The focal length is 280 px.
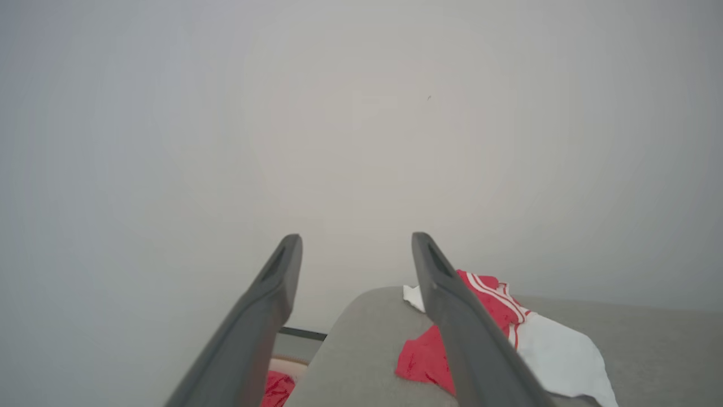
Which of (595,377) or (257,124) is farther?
(257,124)

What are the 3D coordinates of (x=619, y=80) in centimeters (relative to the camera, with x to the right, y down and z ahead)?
(43.9, -19.3, 45.2)

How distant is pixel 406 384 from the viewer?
32.0 centimetres

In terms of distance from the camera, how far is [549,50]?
471 mm

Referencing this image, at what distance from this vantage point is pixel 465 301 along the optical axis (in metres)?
0.072

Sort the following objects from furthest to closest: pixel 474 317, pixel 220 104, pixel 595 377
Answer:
1. pixel 220 104
2. pixel 595 377
3. pixel 474 317

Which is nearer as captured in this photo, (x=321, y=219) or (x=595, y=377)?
(x=595, y=377)

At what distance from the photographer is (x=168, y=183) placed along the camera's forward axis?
2.128ft

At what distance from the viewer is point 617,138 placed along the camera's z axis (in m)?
0.475

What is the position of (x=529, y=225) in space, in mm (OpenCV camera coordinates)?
(344, 63, 562)

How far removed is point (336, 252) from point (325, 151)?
24.9cm

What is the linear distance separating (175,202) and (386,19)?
0.618m

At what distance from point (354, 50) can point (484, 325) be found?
0.579m

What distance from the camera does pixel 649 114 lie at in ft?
1.478

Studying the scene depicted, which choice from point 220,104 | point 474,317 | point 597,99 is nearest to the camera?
point 474,317

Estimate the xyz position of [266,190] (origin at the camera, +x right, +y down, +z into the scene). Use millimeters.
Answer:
(-234, -9, 693)

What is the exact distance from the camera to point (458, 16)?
49.3 cm

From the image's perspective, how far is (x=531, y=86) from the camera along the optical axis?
494 millimetres

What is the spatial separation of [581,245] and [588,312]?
206mm

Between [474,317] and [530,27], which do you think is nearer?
[474,317]

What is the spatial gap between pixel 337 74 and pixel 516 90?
1.126 ft

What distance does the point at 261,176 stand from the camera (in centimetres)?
68.5

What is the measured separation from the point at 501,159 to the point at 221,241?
0.694 m
